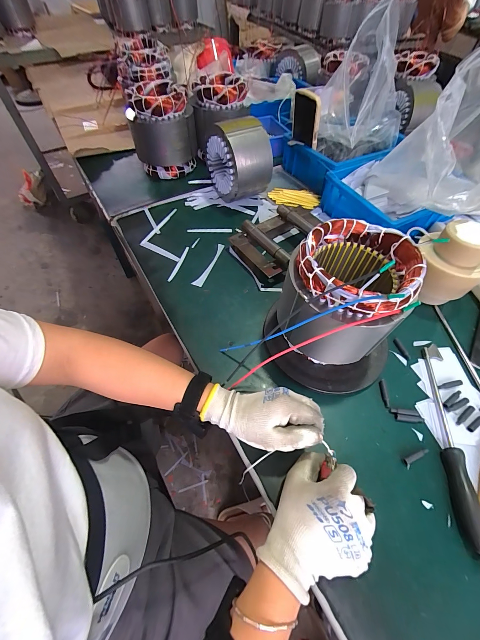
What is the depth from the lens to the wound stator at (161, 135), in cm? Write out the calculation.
Edge pixels: (150, 81), (178, 178)
Actual size parallel to the image plane ≈ 24.6 cm
Size in the image = √((178 - 150)² + (178 - 81)²) = 101 px
Focal length ≈ 270 px
Depth = focal length · actual size / size in the image = 270 · 24.6 / 101 = 65.8 cm
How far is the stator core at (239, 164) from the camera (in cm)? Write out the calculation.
Edge pixels: (240, 117), (240, 199)
Actual size parallel to the image plane ≈ 18.4 cm
Size in the image = 199 - 117 = 82 px
Depth = focal length · actual size / size in the image = 270 · 18.4 / 82 = 60.6 cm
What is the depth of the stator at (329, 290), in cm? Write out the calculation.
Edge pixels: (280, 294), (419, 293)
Actual size parallel to the image plane ≈ 18.4 cm
Size in the image = √((419 - 280)² + (294 - 293)²) = 139 px
Depth = focal length · actual size / size in the image = 270 · 18.4 / 139 = 35.7 cm
